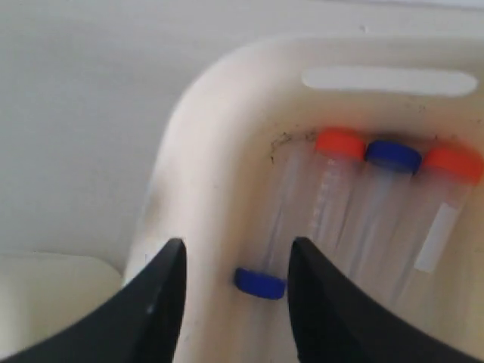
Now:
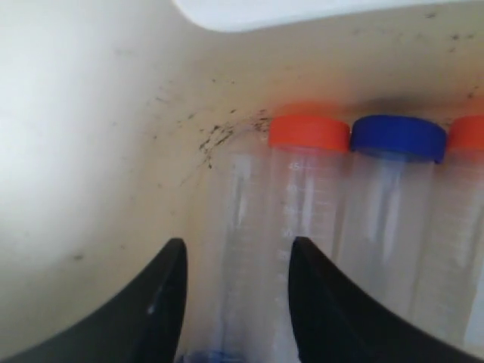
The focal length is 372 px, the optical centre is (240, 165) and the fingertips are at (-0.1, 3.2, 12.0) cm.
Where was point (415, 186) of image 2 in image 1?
[399, 187]
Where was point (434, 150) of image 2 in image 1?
[413, 166]
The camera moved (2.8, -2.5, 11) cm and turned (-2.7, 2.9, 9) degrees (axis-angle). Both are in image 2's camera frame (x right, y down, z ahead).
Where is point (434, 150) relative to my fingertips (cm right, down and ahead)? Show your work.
Match in image 1: (413, 166)
Lens distortion: small
Corrected for the turn = (413, 166) rotated by (2.7, -2.9, -9) degrees = (388, 124)
Disparity in x = 388 - 434 = -46 px
Pixels from centre = 388 - 240 = 148 px
Depth = (focal length · move right - pixels from centre · move ahead) / disparity = (372 · 2.8 - 148 · 11) / (-46) = (1041.6 - 1628) / (-46) = -586.4 / (-46) = 12.7 cm
Right of the camera = (x - centre x) · depth / focal length = (434 - 240) · 12.7 / 372 = 6.6 cm
Down from the camera = (y - centre y) · depth / focal length = (150 - 165) · 12.7 / 372 = -0.5 cm
Offset = (right, down, depth) - fingertips = (6.6, -0.5, 12.7) - (-0.1, 3.2, 12.0) = (6.7, -3.7, 0.7) cm
Between the fingers? no
